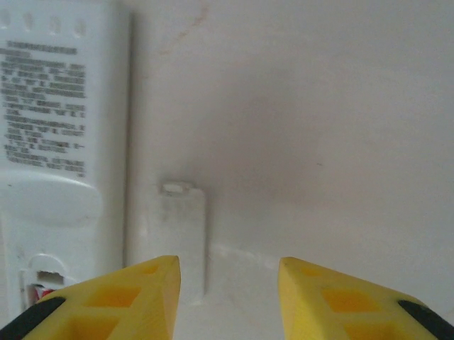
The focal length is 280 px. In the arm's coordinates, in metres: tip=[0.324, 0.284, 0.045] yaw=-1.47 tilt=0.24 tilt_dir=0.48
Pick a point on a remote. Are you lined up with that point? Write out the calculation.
Remote: pixel (60, 134)
Going straight down, the gripper lands at: (235, 231)
Offset right in the picture ≈ -0.062 m
Offset up in the picture ≈ 0.043 m
Picture right, in the arm's axes = (cos(yaw), sin(yaw)) = (cos(-1.47), sin(-1.47)) = (0.101, -0.995)
Picture up, in the arm's axes = (-sin(yaw), cos(yaw)) = (0.995, 0.101)
Move = offset right * picture right + offset up * picture up = -0.062 * (0.101, -0.995) + 0.043 * (0.995, 0.101) = (0.037, 0.066) m
New position = tip + move = (0.324, 0.284) + (0.037, 0.066) = (0.361, 0.350) m
Distance to move = sqrt(0.037^2 + 0.066^2) = 0.076 m
Lined up (within 0.02 m)? 0.076 >= 0.02, so no
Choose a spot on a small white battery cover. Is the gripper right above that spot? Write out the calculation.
Small white battery cover: pixel (176, 237)
Going straight down, the gripper lands at: (235, 231)
Offset right in the picture ≈ -0.027 m
Offset up in the picture ≈ -0.004 m
Picture right, in the arm's axes = (cos(yaw), sin(yaw)) = (cos(-1.47), sin(-1.47)) = (0.101, -0.995)
Picture up, in the arm's axes = (-sin(yaw), cos(yaw)) = (0.995, 0.101)
Move = offset right * picture right + offset up * picture up = -0.027 * (0.101, -0.995) + (-0.004) * (0.995, 0.101) = (-0.007, 0.026) m
New position = tip + move = (0.324, 0.284) + (-0.007, 0.026) = (0.317, 0.310) m
Distance to move = sqrt((-0.007)^2 + 0.026^2) = 0.027 m
Lined up (within 0.02 m)? 0.027 >= 0.02, so no
